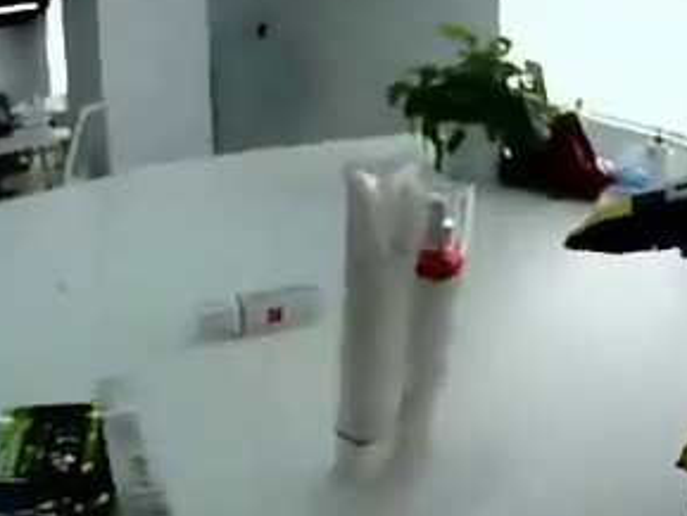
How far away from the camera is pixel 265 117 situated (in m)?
3.570

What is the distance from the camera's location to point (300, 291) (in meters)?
0.459

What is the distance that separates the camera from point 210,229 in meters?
0.712

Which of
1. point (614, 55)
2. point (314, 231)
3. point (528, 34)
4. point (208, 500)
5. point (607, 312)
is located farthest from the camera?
point (528, 34)

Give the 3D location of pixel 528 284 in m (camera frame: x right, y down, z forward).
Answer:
(0.224, 0.026, 0.578)

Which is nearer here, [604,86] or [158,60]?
[604,86]

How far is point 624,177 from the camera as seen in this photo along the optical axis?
1.181m

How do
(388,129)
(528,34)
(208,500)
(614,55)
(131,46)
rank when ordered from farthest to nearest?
1. (388,129)
2. (131,46)
3. (528,34)
4. (614,55)
5. (208,500)

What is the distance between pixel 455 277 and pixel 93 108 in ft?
6.046

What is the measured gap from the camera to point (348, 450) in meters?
0.274

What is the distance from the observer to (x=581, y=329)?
0.478 metres

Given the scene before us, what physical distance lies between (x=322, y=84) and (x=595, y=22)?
179.4 centimetres

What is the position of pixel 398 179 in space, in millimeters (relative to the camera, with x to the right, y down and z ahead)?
(26, -37, 237)

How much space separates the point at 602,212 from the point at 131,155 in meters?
2.885

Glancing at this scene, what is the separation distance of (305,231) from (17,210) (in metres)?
0.603

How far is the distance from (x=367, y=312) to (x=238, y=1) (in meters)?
3.819

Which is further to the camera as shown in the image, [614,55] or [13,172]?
[13,172]

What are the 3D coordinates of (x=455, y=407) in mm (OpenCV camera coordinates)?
(85, 107, 355)

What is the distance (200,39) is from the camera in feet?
9.392

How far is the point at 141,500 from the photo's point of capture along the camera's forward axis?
220 mm

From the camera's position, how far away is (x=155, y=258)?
1.987 ft

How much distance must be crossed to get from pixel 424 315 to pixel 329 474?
11.2cm

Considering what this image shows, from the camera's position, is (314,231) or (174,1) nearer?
(314,231)
